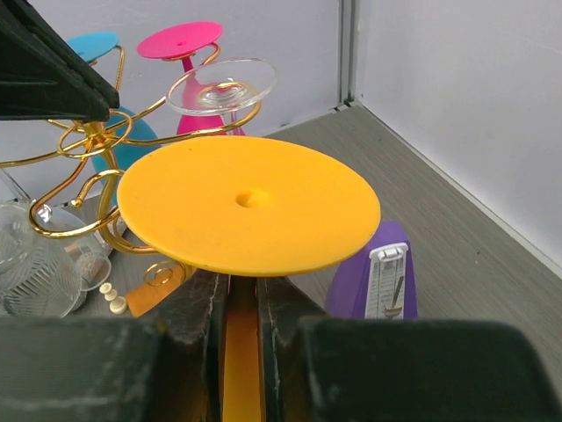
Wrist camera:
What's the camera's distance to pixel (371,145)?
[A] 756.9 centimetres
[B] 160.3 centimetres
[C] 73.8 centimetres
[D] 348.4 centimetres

[C] 73.8 centimetres

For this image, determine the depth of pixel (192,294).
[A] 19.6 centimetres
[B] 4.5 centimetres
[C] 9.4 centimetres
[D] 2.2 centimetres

[C] 9.4 centimetres

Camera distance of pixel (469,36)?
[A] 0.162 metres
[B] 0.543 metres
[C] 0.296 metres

[B] 0.543 metres

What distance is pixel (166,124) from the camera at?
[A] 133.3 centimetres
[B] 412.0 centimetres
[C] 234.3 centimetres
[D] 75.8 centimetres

[D] 75.8 centimetres

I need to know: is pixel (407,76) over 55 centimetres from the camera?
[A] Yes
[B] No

[A] Yes

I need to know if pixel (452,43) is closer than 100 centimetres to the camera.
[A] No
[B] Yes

[B] Yes

